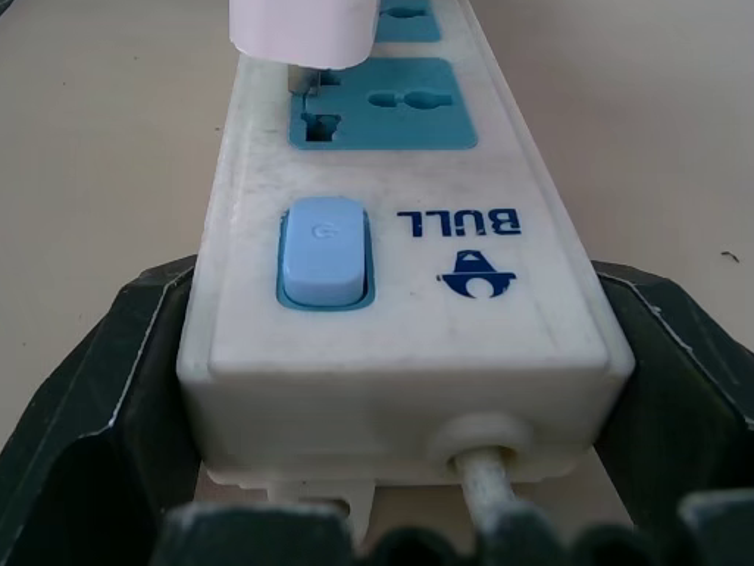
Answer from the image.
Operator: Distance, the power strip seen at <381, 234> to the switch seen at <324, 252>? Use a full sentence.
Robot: The distance of the power strip seen at <381, 234> from the switch seen at <324, 252> is about 0.01 metres.
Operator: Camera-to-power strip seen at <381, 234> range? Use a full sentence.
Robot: The range from the camera to the power strip seen at <381, 234> is 0.08 metres.
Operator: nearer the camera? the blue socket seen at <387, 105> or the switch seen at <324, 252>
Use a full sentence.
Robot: Out of the blue socket seen at <387, 105> and the switch seen at <324, 252>, closest to the camera is the switch.
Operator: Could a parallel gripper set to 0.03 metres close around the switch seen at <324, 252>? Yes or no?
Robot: yes
